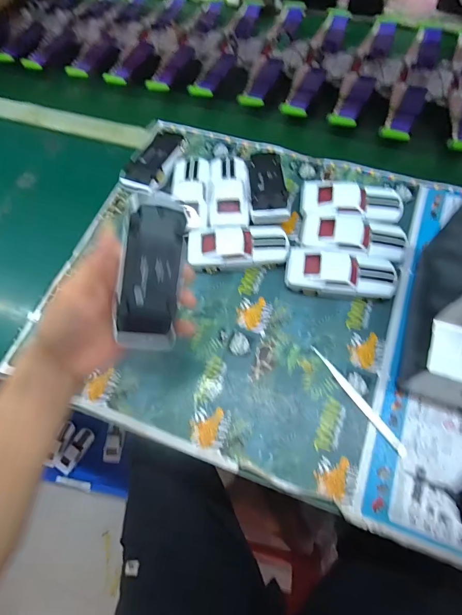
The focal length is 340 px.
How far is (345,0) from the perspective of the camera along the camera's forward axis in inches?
27.39

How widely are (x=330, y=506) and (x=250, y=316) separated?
221mm

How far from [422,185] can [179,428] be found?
18.61 inches

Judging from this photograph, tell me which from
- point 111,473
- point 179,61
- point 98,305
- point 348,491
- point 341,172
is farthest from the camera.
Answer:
point 111,473

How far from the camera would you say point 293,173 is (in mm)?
522

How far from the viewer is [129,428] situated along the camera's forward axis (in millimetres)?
388

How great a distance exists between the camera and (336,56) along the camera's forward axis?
0.604 metres

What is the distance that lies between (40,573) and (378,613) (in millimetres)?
972

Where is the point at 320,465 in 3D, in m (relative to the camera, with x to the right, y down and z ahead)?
(0.093, 0.165, 0.359)

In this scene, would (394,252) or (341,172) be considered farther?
(341,172)

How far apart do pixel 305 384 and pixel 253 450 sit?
0.093m

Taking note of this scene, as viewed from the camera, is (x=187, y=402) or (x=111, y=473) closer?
(x=187, y=402)

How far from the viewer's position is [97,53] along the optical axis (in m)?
0.645

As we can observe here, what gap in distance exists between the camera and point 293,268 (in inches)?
16.91

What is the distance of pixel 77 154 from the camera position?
56.3 cm

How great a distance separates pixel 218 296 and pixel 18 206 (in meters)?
0.371

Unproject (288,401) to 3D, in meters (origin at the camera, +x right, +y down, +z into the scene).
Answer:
(0.065, 0.106, 0.387)

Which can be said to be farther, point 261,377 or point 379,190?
point 379,190

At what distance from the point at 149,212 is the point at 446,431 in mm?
373

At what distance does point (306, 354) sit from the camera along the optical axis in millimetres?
407

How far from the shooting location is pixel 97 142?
1.871 ft

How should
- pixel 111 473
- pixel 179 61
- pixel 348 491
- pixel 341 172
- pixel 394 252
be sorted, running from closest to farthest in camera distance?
1. pixel 348 491
2. pixel 394 252
3. pixel 341 172
4. pixel 179 61
5. pixel 111 473

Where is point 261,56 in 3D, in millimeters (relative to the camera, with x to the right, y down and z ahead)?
(55, -450, 615)
